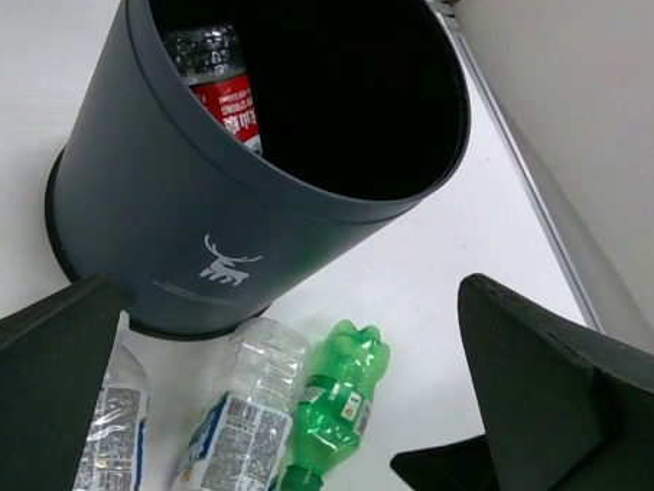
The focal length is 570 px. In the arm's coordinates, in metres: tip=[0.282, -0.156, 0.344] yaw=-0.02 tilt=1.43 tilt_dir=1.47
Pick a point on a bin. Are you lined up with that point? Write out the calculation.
Bin: pixel (204, 228)
Going straight down, the gripper lands at: (70, 450)
Offset right in the image ≈ 0.023 m
Offset up in the image ≈ 0.095 m
Image right, in the arm's axes = (cos(yaw), sin(yaw)) = (cos(-0.02), sin(-0.02)) = (1.000, -0.020)
Image up, in the arm's axes = (-sin(yaw), cos(yaw)) = (0.020, 1.000)
Move = offset right × image right + offset up × image up = 0.023 × (1.000, -0.020) + 0.095 × (0.020, 1.000) = (0.025, 0.095) m
Target = tip + move = (0.282, -0.156) + (0.025, 0.095) = (0.307, -0.061) m
Distance to move = √(0.025² + 0.095²) = 0.098 m
Lined up (within 0.02 m)? 0.098 ≥ 0.02, so no
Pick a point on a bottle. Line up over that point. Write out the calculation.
Bottle: pixel (351, 363)
Going straight down, the gripper lands at: (70, 450)
Offset right in the image ≈ 0.210 m
Offset up in the image ≈ 0.079 m
Image right, in the arm's axes = (cos(yaw), sin(yaw)) = (cos(-0.02), sin(-0.02)) = (1.000, -0.020)
Image up, in the arm's axes = (-sin(yaw), cos(yaw)) = (0.020, 1.000)
Move = offset right × image right + offset up × image up = 0.210 × (1.000, -0.020) + 0.079 × (0.020, 1.000) = (0.212, 0.075) m
Target = tip + move = (0.282, -0.156) + (0.212, 0.075) = (0.494, -0.081) m
Distance to move = √(0.212² + 0.075²) = 0.225 m
Lined up already (within 0.02 m)? 0.225 ≥ 0.02, so no
